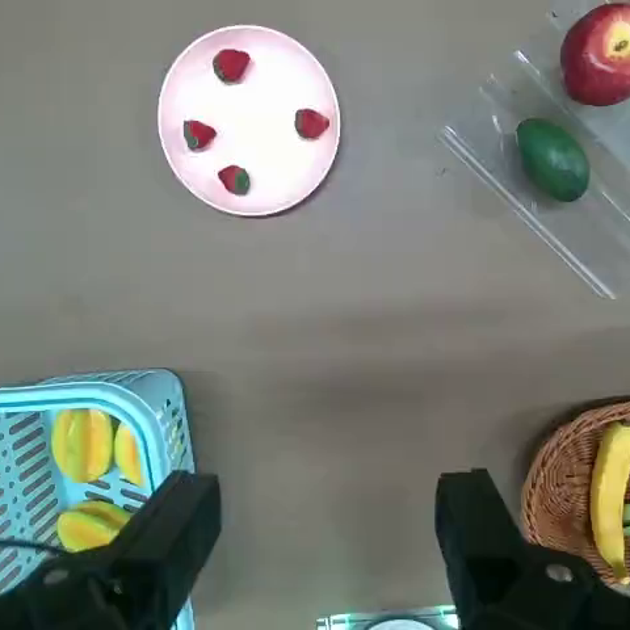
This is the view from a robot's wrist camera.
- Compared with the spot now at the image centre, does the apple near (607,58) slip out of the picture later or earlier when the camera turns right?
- Later.
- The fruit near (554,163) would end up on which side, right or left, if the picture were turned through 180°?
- Left.
